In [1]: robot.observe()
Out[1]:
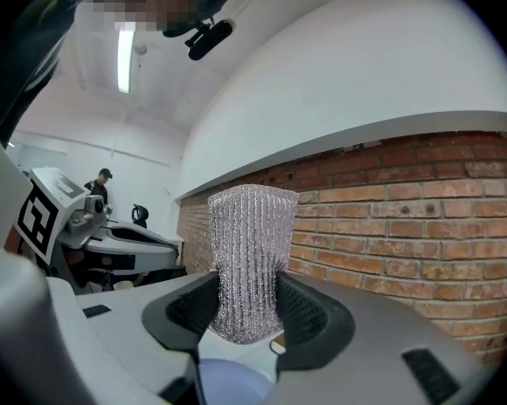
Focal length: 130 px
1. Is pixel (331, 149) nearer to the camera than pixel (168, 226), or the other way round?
pixel (331, 149)
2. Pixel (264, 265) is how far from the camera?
9.2 centimetres
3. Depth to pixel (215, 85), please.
162.8 centimetres
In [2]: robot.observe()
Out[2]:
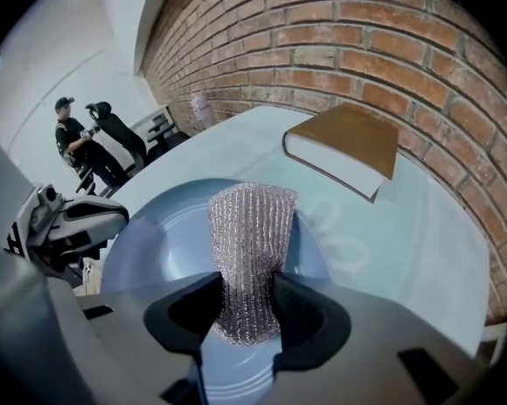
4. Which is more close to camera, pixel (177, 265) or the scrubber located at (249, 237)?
the scrubber located at (249, 237)
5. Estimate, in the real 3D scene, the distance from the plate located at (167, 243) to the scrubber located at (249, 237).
12.3 centimetres
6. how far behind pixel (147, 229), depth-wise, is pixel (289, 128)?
13.3 centimetres
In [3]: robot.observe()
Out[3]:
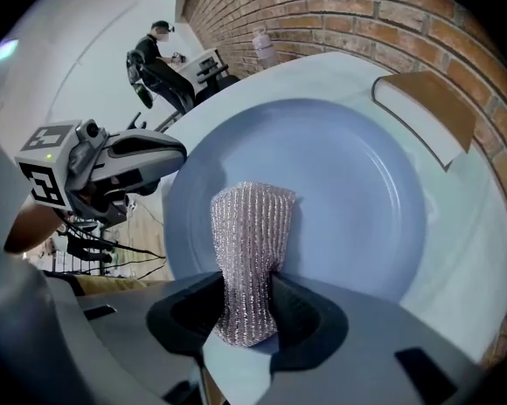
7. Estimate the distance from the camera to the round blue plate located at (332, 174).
12.1 centimetres
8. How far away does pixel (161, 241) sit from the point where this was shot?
112.5 centimetres
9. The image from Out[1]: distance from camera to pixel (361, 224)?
37.7 centimetres
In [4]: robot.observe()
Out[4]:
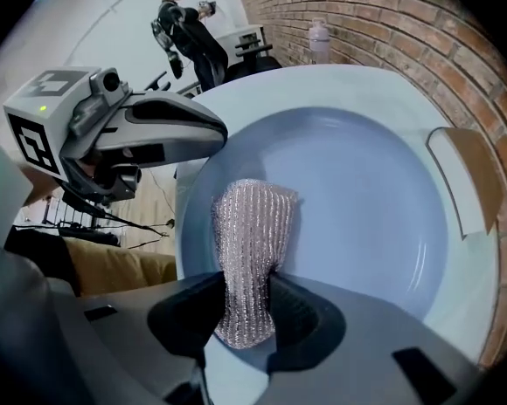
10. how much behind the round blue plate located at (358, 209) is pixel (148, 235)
97.3 centimetres
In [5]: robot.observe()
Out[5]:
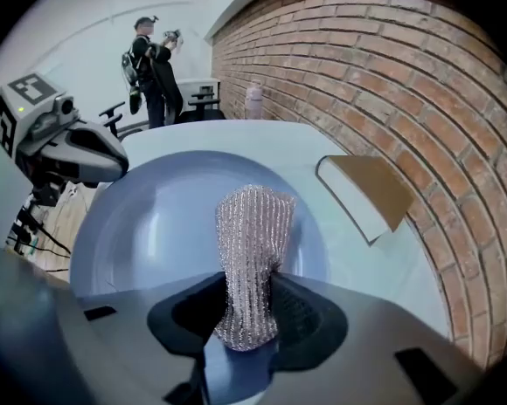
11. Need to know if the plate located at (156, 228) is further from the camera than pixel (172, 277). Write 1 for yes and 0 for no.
1
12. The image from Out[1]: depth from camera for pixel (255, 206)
10.3 centimetres
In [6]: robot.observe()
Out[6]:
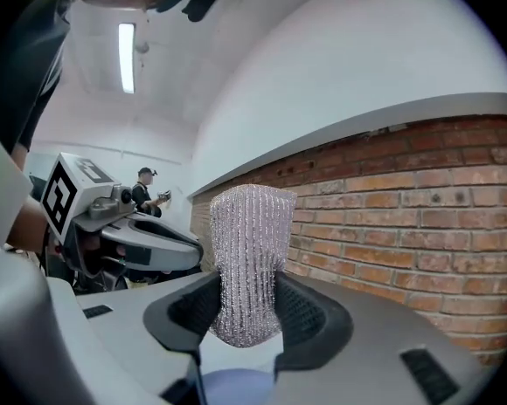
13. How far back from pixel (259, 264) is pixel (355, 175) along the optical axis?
32.4 centimetres
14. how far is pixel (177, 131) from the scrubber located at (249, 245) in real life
304.7 centimetres
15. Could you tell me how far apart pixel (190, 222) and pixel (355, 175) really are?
238.3 centimetres
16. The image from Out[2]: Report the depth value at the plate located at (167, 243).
14.8 centimetres
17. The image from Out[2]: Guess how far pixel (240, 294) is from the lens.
8.1 centimetres
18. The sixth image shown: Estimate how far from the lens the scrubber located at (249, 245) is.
9.5 centimetres
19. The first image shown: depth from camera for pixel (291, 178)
63.8 centimetres
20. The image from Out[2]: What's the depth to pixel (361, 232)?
12.8 centimetres
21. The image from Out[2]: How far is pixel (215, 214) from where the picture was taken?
10.6 centimetres
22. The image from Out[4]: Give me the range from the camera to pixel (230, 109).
20.0 centimetres
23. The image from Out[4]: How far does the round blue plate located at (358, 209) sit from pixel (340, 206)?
1.8 centimetres
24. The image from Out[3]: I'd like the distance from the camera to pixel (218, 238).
10.2 centimetres
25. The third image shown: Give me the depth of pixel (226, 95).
25.8 centimetres
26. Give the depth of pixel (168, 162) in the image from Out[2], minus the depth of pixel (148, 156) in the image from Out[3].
16.6 centimetres
